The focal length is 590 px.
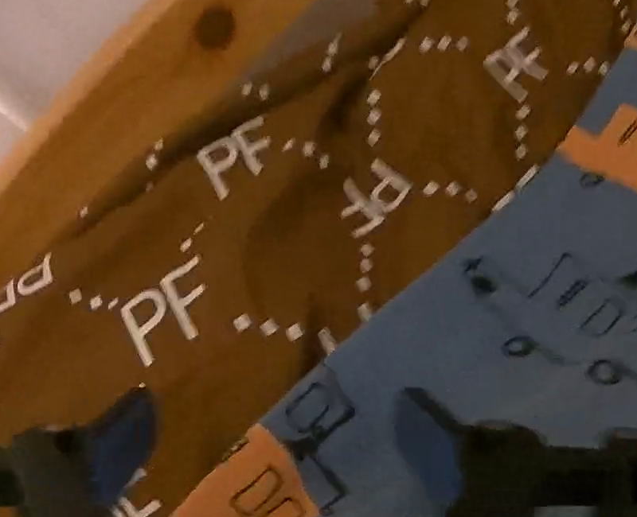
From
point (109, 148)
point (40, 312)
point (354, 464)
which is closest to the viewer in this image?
point (354, 464)

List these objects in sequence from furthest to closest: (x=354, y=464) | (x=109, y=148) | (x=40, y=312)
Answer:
(x=109, y=148) → (x=40, y=312) → (x=354, y=464)

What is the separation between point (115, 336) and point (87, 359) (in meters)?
0.013

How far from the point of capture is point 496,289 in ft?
0.679

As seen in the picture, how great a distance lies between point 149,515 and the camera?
0.172 m

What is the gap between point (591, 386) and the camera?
0.165 metres

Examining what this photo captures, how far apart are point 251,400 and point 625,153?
0.595ft

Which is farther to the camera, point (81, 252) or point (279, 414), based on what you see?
point (81, 252)

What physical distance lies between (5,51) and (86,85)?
0.241 ft

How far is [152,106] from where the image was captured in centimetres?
25.1

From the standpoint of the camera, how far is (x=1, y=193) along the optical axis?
23.2 cm

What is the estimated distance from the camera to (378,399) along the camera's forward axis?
0.185m

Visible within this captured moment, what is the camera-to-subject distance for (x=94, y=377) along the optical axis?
0.191 metres

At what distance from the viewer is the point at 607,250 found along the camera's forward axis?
0.674 ft

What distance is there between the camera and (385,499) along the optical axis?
16.2cm

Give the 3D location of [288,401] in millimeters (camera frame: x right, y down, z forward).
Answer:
(-9, 44, 180)

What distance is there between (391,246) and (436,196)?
3.0 centimetres

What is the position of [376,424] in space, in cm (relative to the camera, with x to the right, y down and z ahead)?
(1.9, 5.2, 18.1)

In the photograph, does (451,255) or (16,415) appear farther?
(451,255)

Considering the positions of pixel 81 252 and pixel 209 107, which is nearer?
pixel 81 252

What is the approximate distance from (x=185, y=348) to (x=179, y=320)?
0.010 meters

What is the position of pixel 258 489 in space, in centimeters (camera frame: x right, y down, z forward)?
(-1.7, 6.8, 16.5)

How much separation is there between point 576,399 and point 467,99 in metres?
0.140
